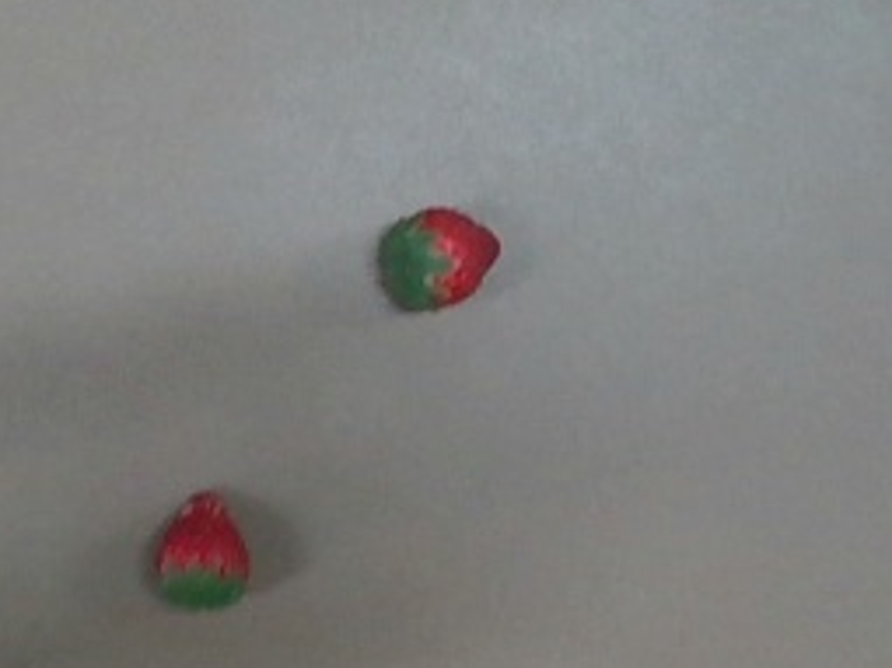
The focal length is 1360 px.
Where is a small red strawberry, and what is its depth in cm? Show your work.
Position in the image: (201, 554)
Opposite edges: (204, 494), (204, 606)
Apparent span = 606 - 494 = 112 px
Real span ≈ 3.6 cm
Depth = focal length · real span / apparent span = 1360 · 3.6 / 112 = 43.7 cm
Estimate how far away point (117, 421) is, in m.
0.446
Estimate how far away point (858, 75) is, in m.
0.429
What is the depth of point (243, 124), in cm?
43.1
